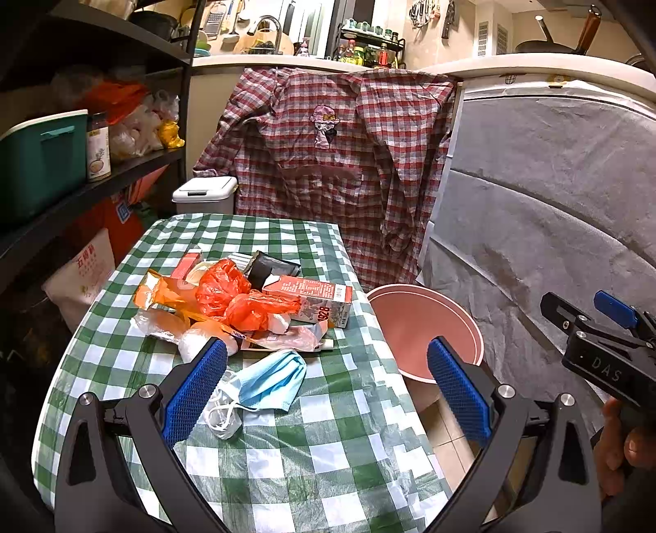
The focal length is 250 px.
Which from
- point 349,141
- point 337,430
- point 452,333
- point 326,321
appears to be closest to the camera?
point 337,430

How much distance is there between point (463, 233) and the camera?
0.520m

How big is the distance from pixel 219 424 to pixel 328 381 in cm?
13.2

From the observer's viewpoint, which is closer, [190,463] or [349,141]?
[190,463]

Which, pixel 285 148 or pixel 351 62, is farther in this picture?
pixel 351 62

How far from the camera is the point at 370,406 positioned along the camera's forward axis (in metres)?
0.243

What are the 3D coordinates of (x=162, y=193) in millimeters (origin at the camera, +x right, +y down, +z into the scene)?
(-653, -289, 805)

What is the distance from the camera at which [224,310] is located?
0.936 ft

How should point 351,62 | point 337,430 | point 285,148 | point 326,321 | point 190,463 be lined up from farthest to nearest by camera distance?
point 351,62 > point 285,148 > point 326,321 > point 337,430 > point 190,463

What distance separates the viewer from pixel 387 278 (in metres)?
0.880

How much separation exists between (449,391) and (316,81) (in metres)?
0.913

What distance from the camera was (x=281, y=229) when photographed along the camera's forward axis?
0.592m

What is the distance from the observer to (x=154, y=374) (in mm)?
222

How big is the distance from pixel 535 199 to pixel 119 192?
0.959 metres

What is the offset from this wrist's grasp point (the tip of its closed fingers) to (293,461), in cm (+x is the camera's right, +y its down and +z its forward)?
(-3.2, 14.5, 5.0)

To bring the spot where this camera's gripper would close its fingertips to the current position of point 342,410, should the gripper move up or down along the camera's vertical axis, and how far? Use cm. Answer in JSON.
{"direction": "down", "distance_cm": 11.7}

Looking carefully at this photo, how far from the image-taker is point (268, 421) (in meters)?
0.213

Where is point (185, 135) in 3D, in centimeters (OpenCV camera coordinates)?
(-54.5, -50.3, 75.5)

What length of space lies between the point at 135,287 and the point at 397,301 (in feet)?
1.683

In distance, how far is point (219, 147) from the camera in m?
0.786

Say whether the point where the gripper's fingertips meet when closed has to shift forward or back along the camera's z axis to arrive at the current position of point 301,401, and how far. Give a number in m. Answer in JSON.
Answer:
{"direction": "forward", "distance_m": 0.110}

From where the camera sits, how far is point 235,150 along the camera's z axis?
2.679ft

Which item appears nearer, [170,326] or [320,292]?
[170,326]

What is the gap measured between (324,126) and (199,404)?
84.9 cm

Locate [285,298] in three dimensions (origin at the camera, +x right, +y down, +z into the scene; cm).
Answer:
(-5.6, 4.1, 31.8)

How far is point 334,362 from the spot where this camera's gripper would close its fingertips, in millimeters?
182

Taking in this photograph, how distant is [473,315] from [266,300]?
0.428 m
